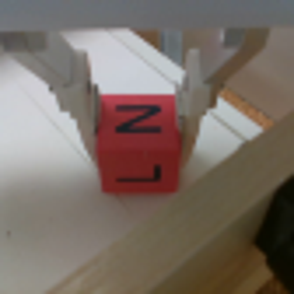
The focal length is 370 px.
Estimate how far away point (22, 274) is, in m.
0.154
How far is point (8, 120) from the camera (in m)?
0.206
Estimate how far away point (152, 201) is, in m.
0.174
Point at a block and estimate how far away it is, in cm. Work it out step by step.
Position in the image: (138, 148)
Endpoints: (99, 143), (180, 143)
Size in pixels = 180 - 99 = 81 px
Physical size ≈ 3.8 cm
Distance = focal length × physical size / size in pixels = 370 × 3.8 / 81 = 17.4 cm
